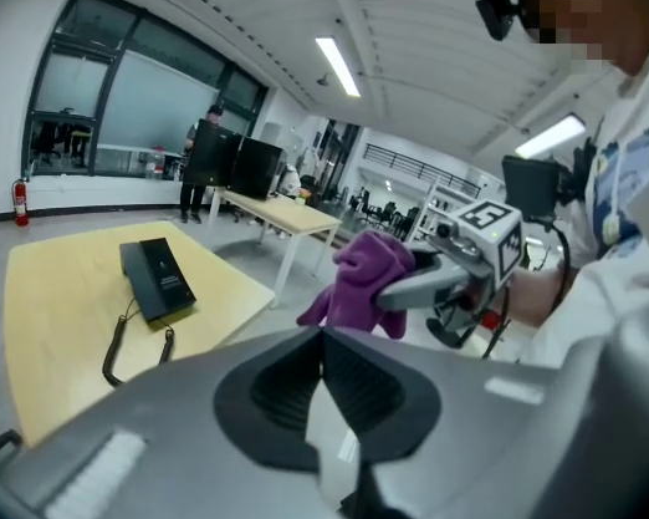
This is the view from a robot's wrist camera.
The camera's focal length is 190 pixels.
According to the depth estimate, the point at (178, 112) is 1.71 m from the camera.
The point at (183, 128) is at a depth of 1.92 m.
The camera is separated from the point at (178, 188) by 2.17 m.
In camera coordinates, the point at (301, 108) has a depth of 3.35 m.
